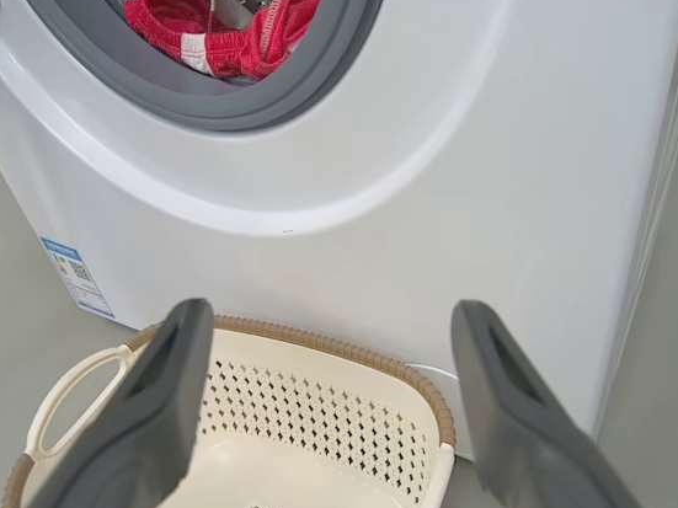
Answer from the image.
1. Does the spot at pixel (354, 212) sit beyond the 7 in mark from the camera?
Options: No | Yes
Yes
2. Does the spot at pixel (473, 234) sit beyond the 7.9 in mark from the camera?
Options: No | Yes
Yes
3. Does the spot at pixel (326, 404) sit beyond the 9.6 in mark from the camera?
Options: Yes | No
Yes
